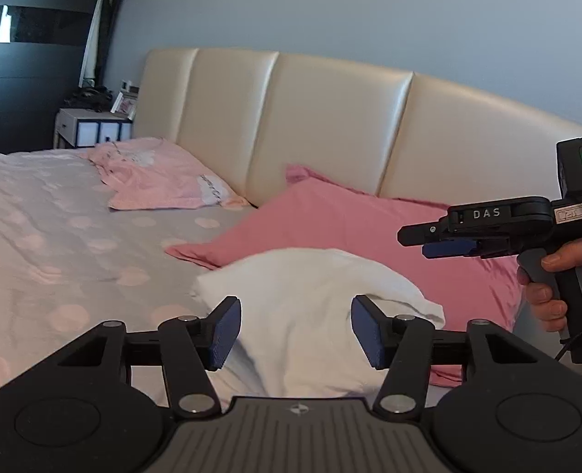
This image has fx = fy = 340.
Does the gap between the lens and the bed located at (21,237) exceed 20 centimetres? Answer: Yes
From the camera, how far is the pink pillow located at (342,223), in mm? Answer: 691 millimetres
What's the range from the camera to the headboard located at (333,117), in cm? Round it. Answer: 84 centimetres
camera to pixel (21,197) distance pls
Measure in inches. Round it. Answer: 28 inches
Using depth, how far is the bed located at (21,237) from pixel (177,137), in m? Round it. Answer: 0.80 metres
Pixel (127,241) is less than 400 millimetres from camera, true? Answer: No
